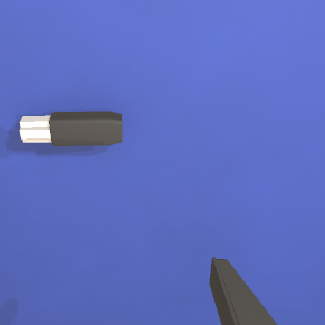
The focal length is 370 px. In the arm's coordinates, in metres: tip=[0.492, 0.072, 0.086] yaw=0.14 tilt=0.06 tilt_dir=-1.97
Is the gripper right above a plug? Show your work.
Plug: at (73, 128)
Going straight down, the gripper lands at: (105, 142)
Error right in the picture ≈ -0.015 m
Error up in the picture ≈ 0.007 m
Picture right, in the arm's axes = (cos(yaw), sin(yaw)) = (cos(0.14), sin(0.14)) = (0.990, 0.140)
Picture up, in the arm's axes = (-sin(yaw), cos(yaw)) = (-0.140, 0.990)
Move = error right * picture right + error up * picture up = -0.015 * (0.990, 0.140) + 0.007 * (-0.140, 0.990) = (-0.016, 0.005) m
Goal = tip + move = (0.492, 0.072) + (-0.016, 0.005) = (0.476, 0.077) m
Distance to move = sqrt((-0.016)^2 + 0.005^2) = 0.017 m
Lined up (within 0.02 m)? 0.017 < 0.02, so yes
